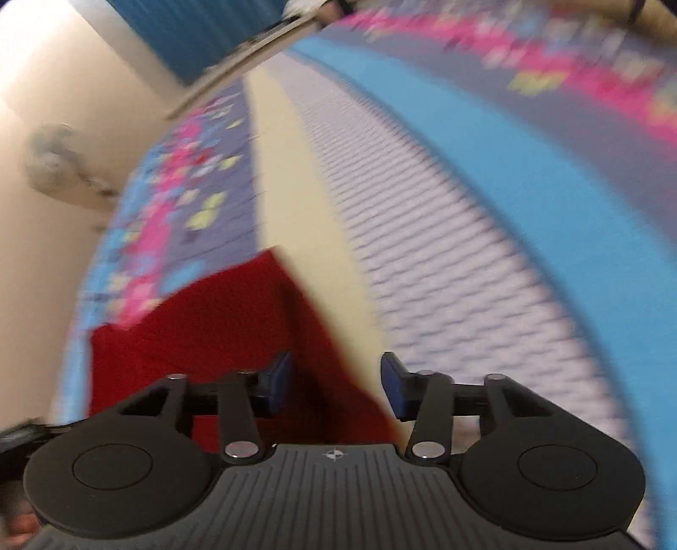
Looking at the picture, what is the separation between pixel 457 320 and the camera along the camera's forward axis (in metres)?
0.184

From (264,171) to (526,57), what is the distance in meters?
0.438

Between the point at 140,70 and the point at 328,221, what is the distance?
1.951 meters

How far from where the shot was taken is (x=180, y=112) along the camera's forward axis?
4.978ft

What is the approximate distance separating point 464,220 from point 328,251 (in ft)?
0.383

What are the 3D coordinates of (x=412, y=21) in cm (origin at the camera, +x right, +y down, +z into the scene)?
(20.4, -69.1, 60.7)

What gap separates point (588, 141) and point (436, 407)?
291mm

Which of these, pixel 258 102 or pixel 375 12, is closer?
pixel 258 102

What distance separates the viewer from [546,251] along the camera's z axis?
0.176 m

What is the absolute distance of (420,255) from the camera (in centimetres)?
22.3

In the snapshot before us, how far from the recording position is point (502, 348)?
0.161 meters

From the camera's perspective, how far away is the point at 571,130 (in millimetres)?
215

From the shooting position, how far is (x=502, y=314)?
0.564 feet

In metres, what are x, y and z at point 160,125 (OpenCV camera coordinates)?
(-1.047, -0.943, 1.514)

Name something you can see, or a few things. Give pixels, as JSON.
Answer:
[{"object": "wall fan", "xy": [52, 158]}]

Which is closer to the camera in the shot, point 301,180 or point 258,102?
point 301,180

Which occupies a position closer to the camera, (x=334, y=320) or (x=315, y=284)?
(x=334, y=320)

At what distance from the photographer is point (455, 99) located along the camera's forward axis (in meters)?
0.317
